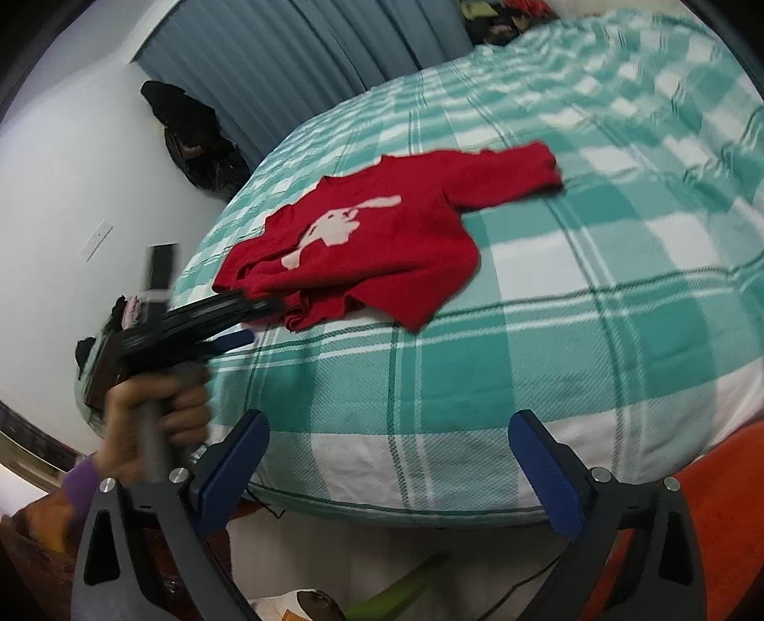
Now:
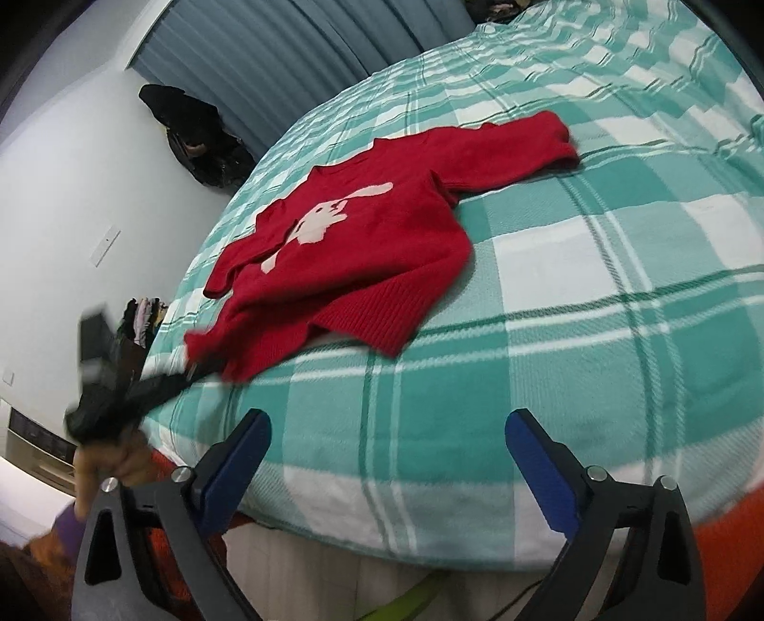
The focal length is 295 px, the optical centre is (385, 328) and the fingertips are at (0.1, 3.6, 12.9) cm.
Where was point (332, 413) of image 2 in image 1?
[360, 382]
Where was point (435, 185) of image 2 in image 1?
[446, 201]
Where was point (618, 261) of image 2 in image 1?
[589, 264]
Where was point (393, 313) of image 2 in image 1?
[413, 302]
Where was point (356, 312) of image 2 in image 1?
[378, 301]
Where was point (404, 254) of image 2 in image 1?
[422, 256]
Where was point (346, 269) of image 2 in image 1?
[371, 266]
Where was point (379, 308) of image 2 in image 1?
[399, 298]
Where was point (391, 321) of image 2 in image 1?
[412, 308]
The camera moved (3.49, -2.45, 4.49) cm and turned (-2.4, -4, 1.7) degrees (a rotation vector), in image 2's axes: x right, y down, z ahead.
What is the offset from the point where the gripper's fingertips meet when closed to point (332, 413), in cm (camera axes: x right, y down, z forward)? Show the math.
In image 1: (360, 382)
Lens distortion: small
With the camera's turn undone = (360, 382) rotated by (2.4, 4, -1.7) degrees = (382, 370)
Disparity in x = 382 - 332 = 50 px
Pixels from centre = 382 - 385 = -3 px
Depth = (focal length * move right - pixels from centre * move ahead) / disparity = (295 * 3.49 - (-3) * 4.49) / 50 = (1029.55 - (-13.47)) / 50 = 1043.02 / 50 = 20.9 cm
Right of the camera ≈ -3.9 cm
Down from the camera ≈ 6.2 cm
Offset = (right, down, depth) - fingertips = (-3.9, 6.2, 20.9) - (0.1, 3.6, 12.9) = (-4.0, 2.6, 8.0) cm
Would the fingertips close on that exact spot? no
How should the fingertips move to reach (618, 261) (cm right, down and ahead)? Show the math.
In image 1: (589, 264)
Lens distortion: too large to triangulate
Depth by eye ≈ 14.3 cm
Right of the camera ≈ 15.0 cm
Down from the camera ≈ -4.4 cm
Offset = (right, down, depth) - fingertips = (15.0, -4.4, 14.3) - (0.1, 3.6, 12.9) = (14.9, -8.0, 1.4) cm
Would the fingertips close on that exact spot? no
